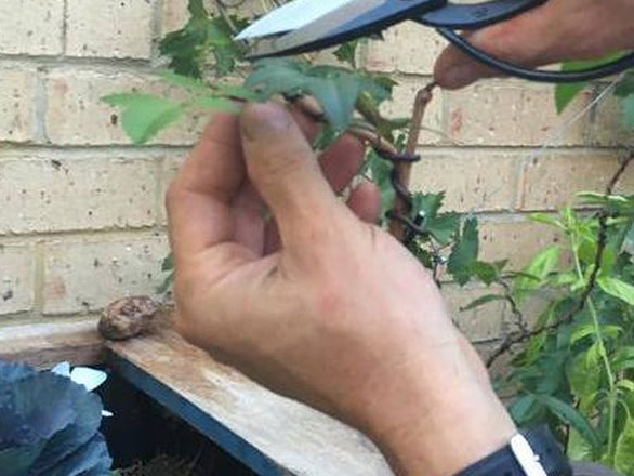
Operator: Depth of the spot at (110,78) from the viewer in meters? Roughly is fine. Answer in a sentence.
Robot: From the lens, the spot at (110,78) is about 1.5 m away.
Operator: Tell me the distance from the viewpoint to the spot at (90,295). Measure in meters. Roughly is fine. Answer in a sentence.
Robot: Looking through the camera, the spot at (90,295) is about 1.6 m away.
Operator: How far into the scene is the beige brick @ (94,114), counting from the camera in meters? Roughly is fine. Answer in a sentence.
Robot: The depth at the beige brick @ (94,114) is 1.5 m.
